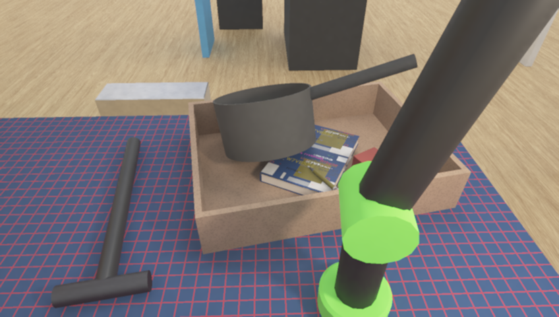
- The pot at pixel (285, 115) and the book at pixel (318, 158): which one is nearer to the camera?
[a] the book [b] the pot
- b
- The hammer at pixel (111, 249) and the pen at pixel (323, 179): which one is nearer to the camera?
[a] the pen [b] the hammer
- b
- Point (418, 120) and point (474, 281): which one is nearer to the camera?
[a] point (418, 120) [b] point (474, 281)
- a
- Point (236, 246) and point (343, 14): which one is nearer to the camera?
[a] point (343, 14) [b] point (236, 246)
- b
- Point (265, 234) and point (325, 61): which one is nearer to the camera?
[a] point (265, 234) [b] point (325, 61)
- a
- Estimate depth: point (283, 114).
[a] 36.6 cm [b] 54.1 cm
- b
